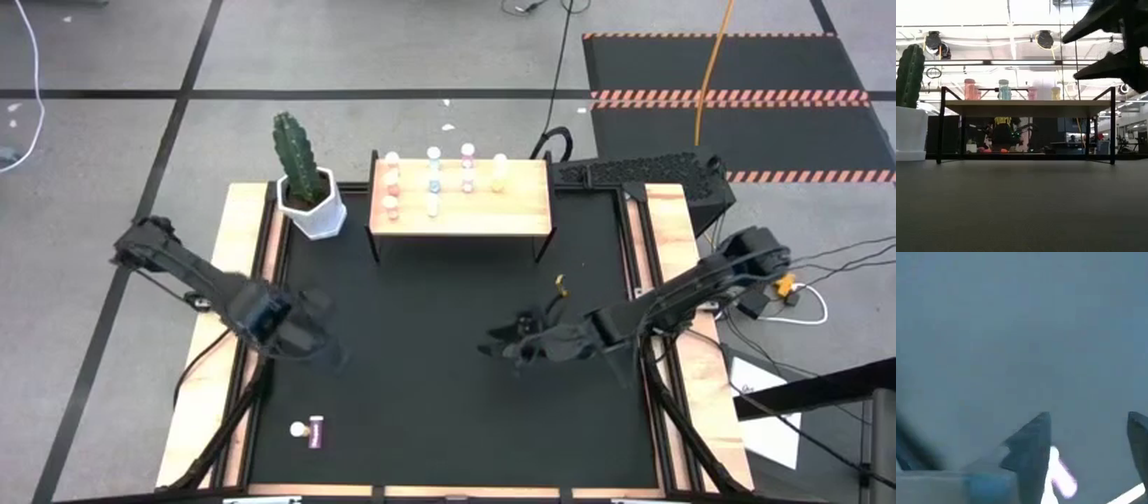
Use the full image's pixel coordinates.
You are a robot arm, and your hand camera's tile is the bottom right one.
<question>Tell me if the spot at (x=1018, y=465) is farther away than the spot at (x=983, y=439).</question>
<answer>No.</answer>
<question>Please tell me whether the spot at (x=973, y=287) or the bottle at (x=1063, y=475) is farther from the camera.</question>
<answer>bottle at (x=1063, y=475)</answer>
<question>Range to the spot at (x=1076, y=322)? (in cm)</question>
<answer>27.4</answer>
